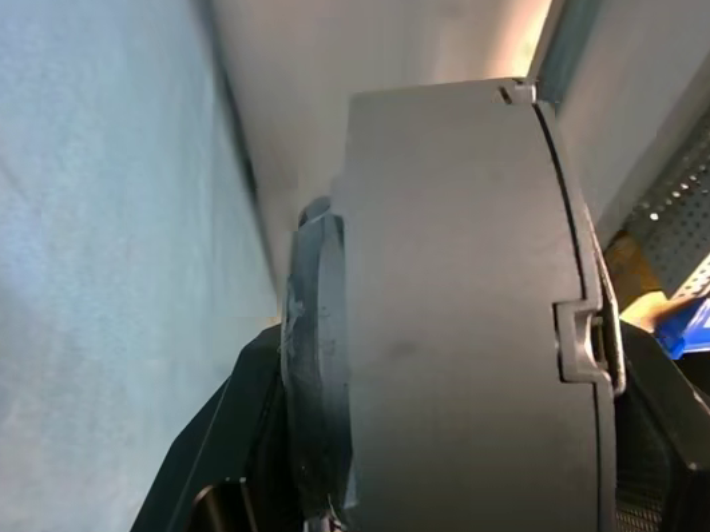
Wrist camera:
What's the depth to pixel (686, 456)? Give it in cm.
5.9 cm
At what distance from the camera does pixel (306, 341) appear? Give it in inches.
2.8 in
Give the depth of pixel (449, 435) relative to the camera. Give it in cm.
6.3 cm
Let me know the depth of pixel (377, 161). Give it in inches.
3.0 in
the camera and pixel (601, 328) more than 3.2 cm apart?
yes
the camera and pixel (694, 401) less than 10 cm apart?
yes
